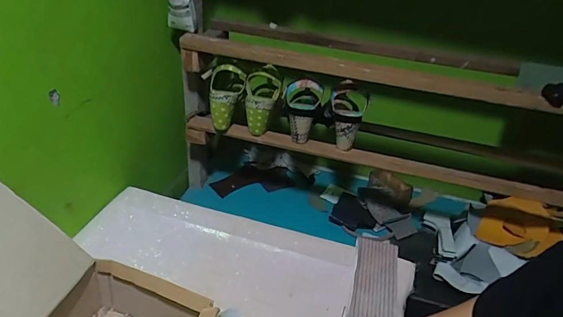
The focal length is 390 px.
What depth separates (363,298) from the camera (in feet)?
2.230

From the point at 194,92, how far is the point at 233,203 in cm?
33.3

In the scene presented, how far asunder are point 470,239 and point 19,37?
0.972 metres

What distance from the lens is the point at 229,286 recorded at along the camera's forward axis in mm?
684

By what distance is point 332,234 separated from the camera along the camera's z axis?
1106mm

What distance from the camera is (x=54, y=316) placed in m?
0.510

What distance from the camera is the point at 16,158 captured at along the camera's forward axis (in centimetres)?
57.5

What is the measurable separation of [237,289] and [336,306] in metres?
0.175

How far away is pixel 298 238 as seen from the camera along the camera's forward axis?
0.773m

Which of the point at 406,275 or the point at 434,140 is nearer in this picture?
the point at 406,275

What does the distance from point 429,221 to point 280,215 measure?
0.404 m

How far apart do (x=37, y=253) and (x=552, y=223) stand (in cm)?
106.8

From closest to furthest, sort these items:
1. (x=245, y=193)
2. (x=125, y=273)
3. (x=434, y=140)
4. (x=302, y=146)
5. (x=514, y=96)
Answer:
(x=125, y=273)
(x=514, y=96)
(x=302, y=146)
(x=434, y=140)
(x=245, y=193)

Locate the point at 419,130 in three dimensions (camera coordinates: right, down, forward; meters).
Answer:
(0.361, -0.073, 1.025)

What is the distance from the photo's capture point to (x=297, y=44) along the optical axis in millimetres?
927

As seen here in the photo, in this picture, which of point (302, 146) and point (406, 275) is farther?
point (302, 146)

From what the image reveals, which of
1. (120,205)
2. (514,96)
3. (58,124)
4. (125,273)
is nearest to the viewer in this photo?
(125,273)

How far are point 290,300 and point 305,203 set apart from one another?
0.462m

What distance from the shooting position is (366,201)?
108.5 cm

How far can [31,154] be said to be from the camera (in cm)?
59.9

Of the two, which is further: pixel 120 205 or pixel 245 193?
pixel 245 193

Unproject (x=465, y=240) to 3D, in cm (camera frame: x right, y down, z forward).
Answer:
(43.9, 19.5, 93.5)

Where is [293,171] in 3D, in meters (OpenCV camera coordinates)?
(0.039, 0.041, 1.234)
